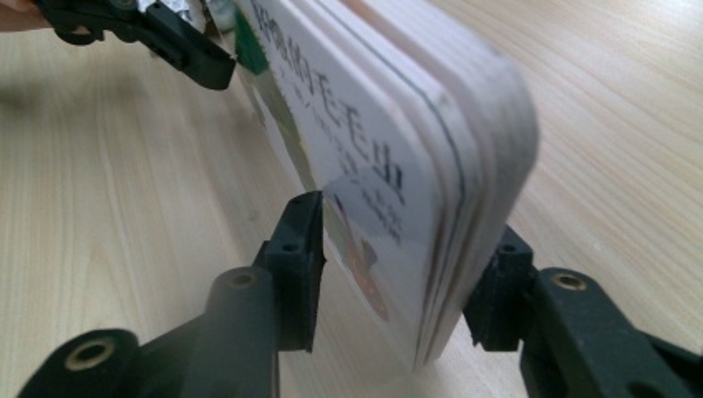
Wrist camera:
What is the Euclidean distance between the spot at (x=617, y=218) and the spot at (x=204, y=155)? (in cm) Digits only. 21.9
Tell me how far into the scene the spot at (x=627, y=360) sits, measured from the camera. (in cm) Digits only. 5.2
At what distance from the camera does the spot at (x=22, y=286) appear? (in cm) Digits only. 17.7
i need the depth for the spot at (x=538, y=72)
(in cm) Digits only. 22.6
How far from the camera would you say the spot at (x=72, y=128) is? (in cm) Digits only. 24.4
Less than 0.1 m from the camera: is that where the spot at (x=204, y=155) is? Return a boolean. false
